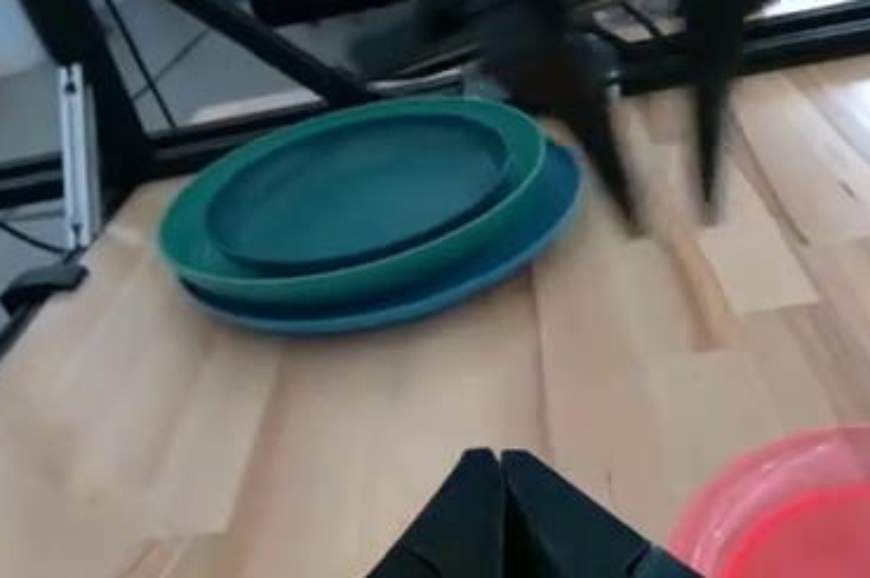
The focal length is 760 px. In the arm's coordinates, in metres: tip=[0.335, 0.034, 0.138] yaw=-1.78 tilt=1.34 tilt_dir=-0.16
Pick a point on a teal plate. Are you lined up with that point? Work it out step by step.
Teal plate: at (523, 240)
Spot straight below the gripper: below the picture
Error right in the picture ≈ 0.015 m
Error up in the picture ≈ 0.301 m
Picture right, in the arm's axes = (cos(yaw), sin(yaw)) = (cos(-1.78), sin(-1.78)) = (-0.208, -0.978)
Picture up, in the arm's axes = (-sin(yaw), cos(yaw)) = (0.978, -0.208)
Move = error right × picture right + error up × picture up = 0.015 × (-0.208, -0.978) + 0.301 × (0.978, -0.208) = (0.291, -0.077) m
Target = tip + move = (0.335, 0.034) + (0.291, -0.077) = (0.626, -0.043) m
Distance to move = √(0.291² + (-0.077)²) = 0.301 m
Lined up (within 0.02 m)? 0.301 ≥ 0.02, so no
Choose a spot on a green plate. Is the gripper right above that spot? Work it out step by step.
Green plate: at (219, 276)
Spot straight below the gripper: below the picture
Error right in the picture ≈ -0.153 m
Error up in the picture ≈ 0.294 m
Picture right, in the arm's axes = (cos(yaw), sin(yaw)) = (cos(-1.78), sin(-1.78)) = (-0.208, -0.978)
Picture up, in the arm's axes = (-sin(yaw), cos(yaw)) = (0.978, -0.208)
Move = error right × picture right + error up × picture up = -0.153 × (-0.208, -0.978) + 0.294 × (0.978, -0.208) = (0.319, 0.088) m
Target = tip + move = (0.335, 0.034) + (0.319, 0.088) = (0.654, 0.122) m
Distance to move = √(0.319² + 0.088²) = 0.331 m
Lined up (within 0.02 m)? 0.331 ≥ 0.02, so no
